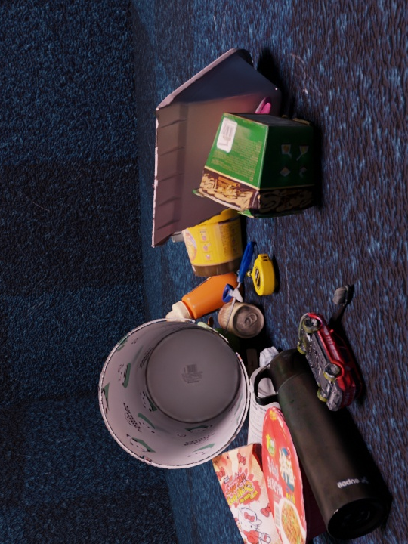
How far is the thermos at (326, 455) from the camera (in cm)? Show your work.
Opposite edges: (278, 353), (370, 533)
Physical size across the line of sight: about 23.5 cm
Size in pixels = sqrt((370 - 278)^2 + (533 - 353)^2) = 202 px
Focal length: about 690 px
Distance from the camera = focal length * physical size / size in pixels = 690 * 23.5 / 202 = 80.3 cm
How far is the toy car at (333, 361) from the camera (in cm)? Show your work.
Opposite edges: (306, 313), (346, 407)
Physical size across the line of sight: about 11.7 cm
Size in pixels = sqrt((346 - 306)^2 + (407 - 313)^2) = 102 px
Distance from the camera = focal length * physical size / size in pixels = 690 * 11.7 / 102 = 79.1 cm
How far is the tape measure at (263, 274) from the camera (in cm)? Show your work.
Opposite edges: (260, 253), (267, 295)
Physical size across the line of sight: about 6.5 cm
Size in pixels = sqrt((267 - 260)^2 + (295 - 253)^2) = 43 px
Distance from the camera = focal length * physical size / size in pixels = 690 * 6.5 / 43 = 104.3 cm
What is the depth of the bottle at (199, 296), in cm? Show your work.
Opposite edges: (169, 320), (234, 272)
Physical size across the line of sight: about 14.7 cm
Size in pixels = sqrt((234 - 169)^2 + (320 - 272)^2) = 81 px
Distance from the camera = focal length * physical size / size in pixels = 690 * 14.7 / 81 = 125.2 cm
